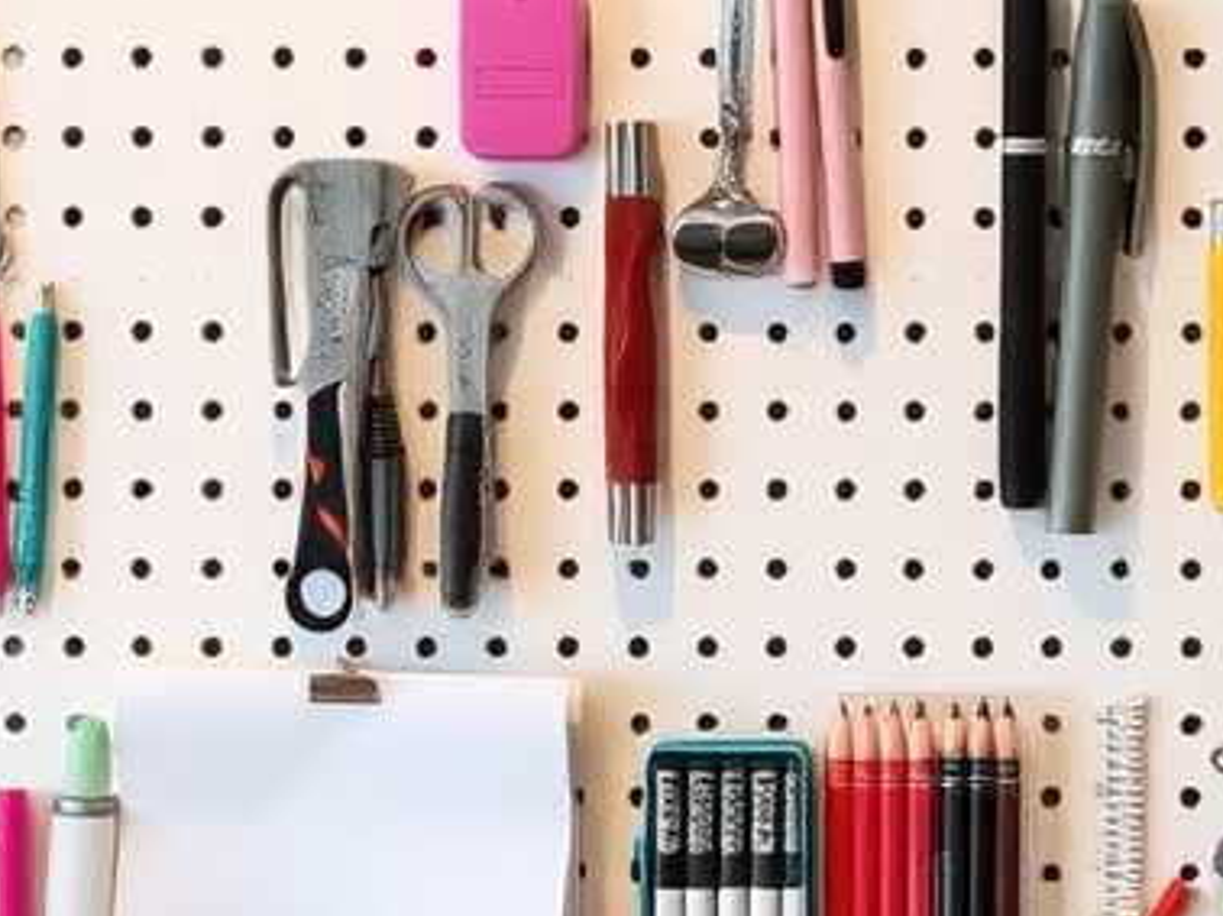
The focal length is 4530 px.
**Question:** Let me know the depth of the scissors @ (338, 383). Report lengths in centimeters.
**Answer:** 100.3 cm.

**Question:** What's the as-the-crow-flies distance from pixel (302, 561) to the scissors @ (338, 383), in centimeters?
**Answer:** 4.0 cm.

**Question:** Tell me if pixel (98, 684) is nearer to the camera than 50 cm.
**Answer:** No.

**Question:** How much distance separates the camera from pixel (302, 561), in centimeters?
**Answer:** 100.6 cm.

